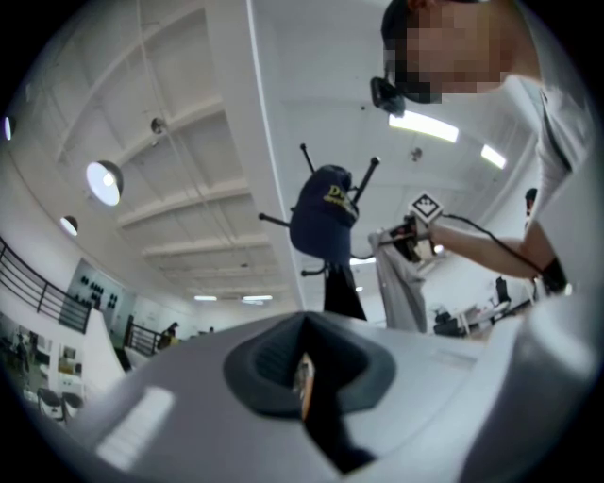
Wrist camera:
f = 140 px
**Tell me the distance from the camera to the spot at column 268, row 192. [cm]**
102 cm

**Distance of the spot at column 196, row 246 from the lens? [cm]**
356 cm

**The spot at column 304, row 265 is how far from the camera? [cm]**
456 cm

**Depth reading at the spot at column 402, row 158? [cm]**
221 cm

**What's the depth of the spot at column 176, row 238 in this frame? [cm]**
343 cm

**what depth is the spot at column 397, row 165 at
[cm]**
235 cm

**How far away from the viewer does the spot at column 232, row 236 sit? [cm]**
361 cm

